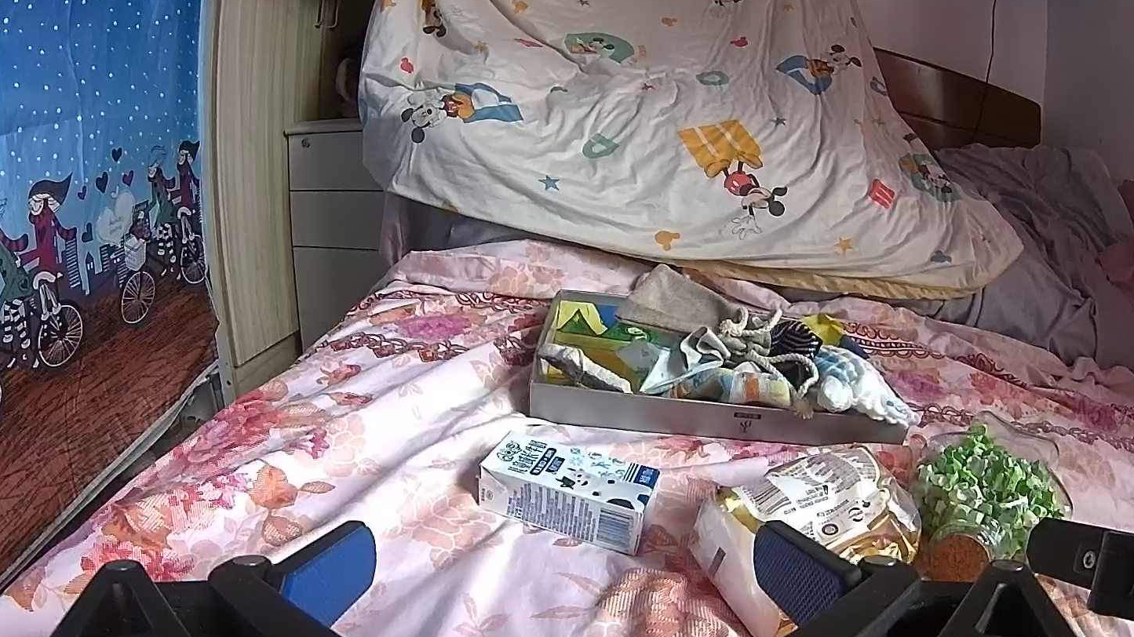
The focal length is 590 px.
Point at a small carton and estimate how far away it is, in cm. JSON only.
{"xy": [568, 489], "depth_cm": 37.2}
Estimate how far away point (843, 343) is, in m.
0.660
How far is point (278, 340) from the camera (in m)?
1.268
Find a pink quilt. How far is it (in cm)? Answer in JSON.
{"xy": [377, 430], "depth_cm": 44.0}
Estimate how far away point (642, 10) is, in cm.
99.7
